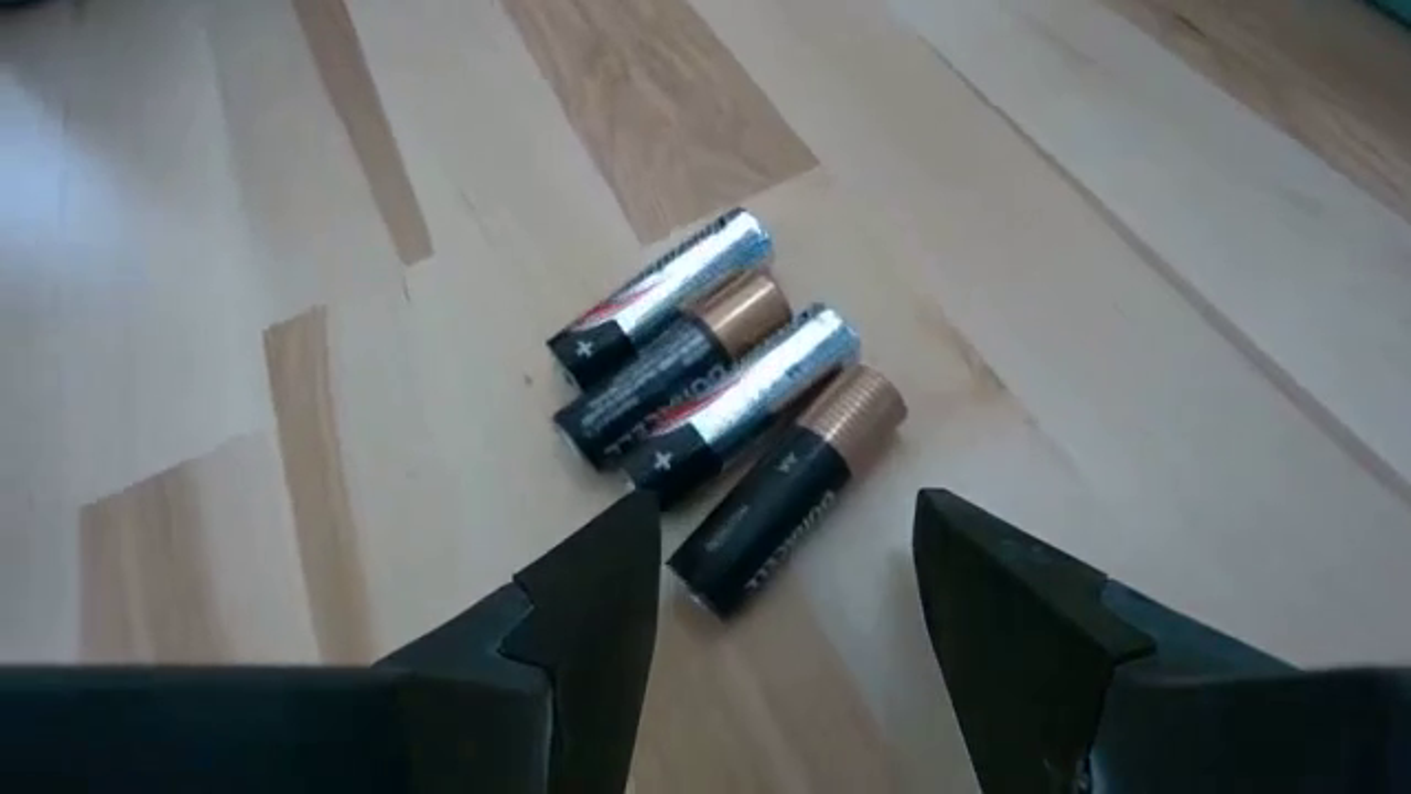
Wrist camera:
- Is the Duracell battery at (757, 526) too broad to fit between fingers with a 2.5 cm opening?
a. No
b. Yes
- a
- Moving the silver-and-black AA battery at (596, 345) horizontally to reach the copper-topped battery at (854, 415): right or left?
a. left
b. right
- b
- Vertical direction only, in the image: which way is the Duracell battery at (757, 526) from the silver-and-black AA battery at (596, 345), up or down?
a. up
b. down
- b
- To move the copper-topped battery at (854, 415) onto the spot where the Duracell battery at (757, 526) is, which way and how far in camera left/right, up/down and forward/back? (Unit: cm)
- left 1.7 cm, down 1.8 cm and back 0.7 cm
